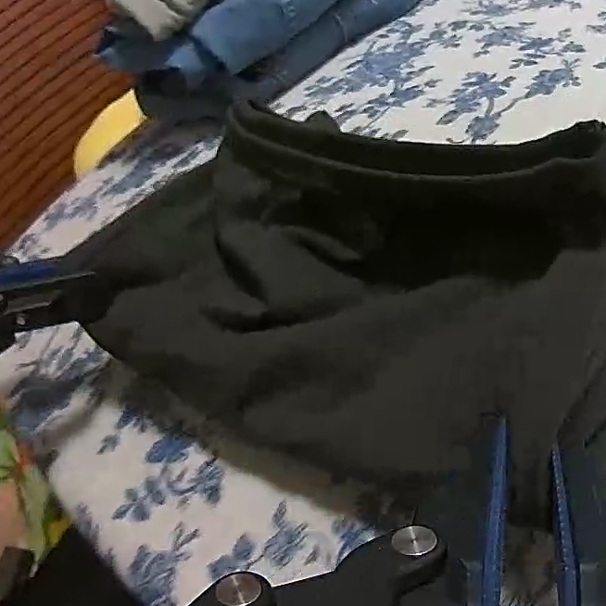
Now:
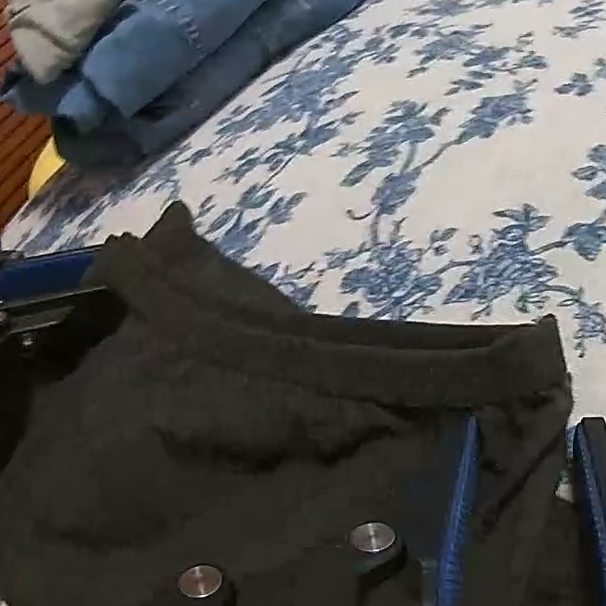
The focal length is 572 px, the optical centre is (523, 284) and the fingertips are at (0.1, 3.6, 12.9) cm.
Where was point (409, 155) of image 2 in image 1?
[489, 105]
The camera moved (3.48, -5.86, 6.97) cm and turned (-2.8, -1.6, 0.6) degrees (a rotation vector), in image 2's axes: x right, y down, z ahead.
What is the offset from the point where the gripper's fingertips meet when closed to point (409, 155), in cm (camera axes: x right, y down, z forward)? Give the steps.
Match in image 1: (489, 105)
Lens distortion: small
Corrected for the turn = (489, 105) rotated by (2.8, 1.6, -0.6) degrees = (503, 74)
Parallax in x = 503 - 409 = 94 px
Pixels from centre = 503 - 523 = -20 px
Depth = (focal length * move right - pixels from centre * move ahead) / parallax = (572 * 3.48 - (-20) * 6.97) / 94 = (1990.56 - (-139.4)) / 94 = 2129.96 / 94 = 22.7 cm
Right of the camera: about -4.7 cm
Down from the camera: about -5.3 cm
Offset = (right, down, depth) - fingertips = (-4.7, -5.3, 22.7) - (0.1, 3.6, 12.9) = (-4.8, -8.9, 9.8) cm
Between the fingers? no
